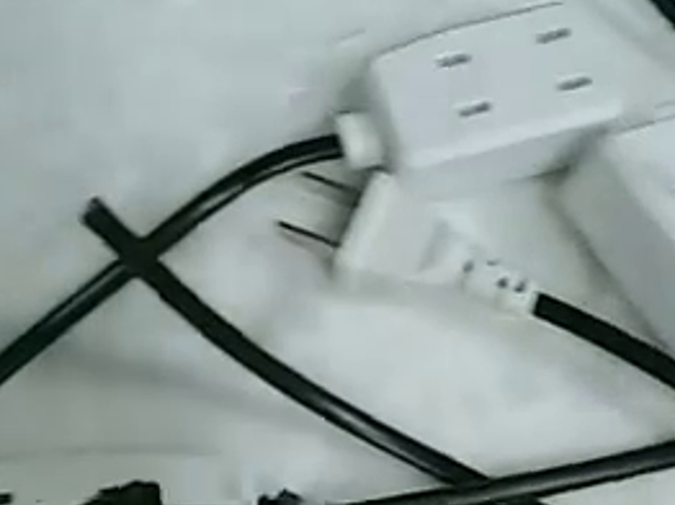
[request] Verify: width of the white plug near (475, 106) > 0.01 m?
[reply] yes
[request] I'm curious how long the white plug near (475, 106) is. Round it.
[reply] 0.06 m
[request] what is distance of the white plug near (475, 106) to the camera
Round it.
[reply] 0.23 m
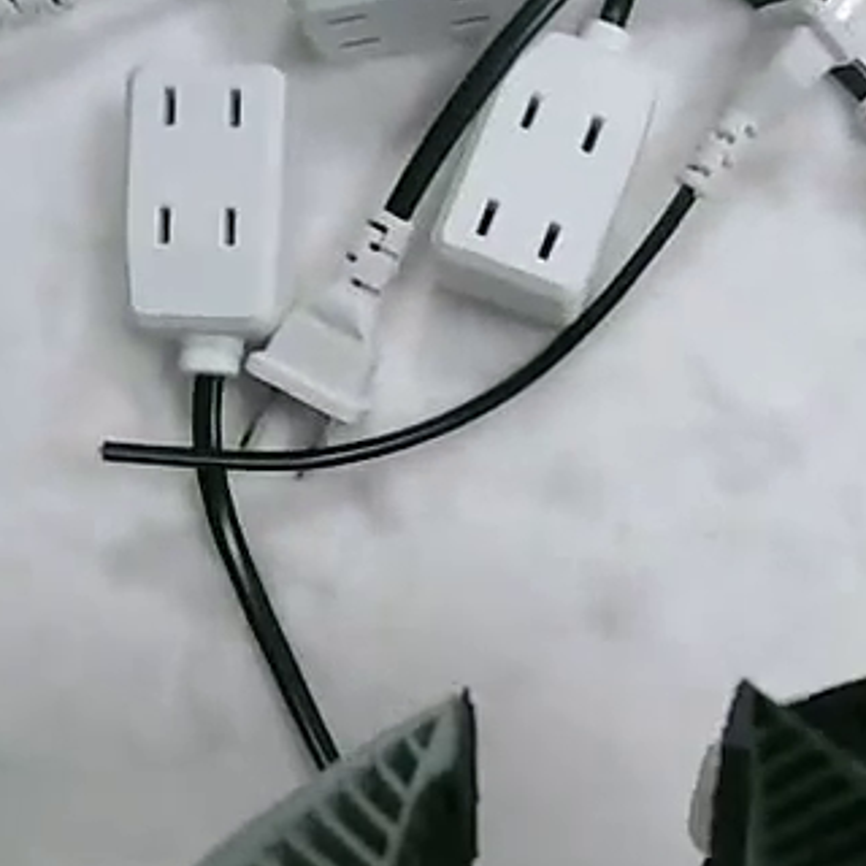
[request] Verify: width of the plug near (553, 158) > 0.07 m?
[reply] no
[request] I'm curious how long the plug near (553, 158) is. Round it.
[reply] 0.06 m
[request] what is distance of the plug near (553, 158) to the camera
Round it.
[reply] 0.22 m
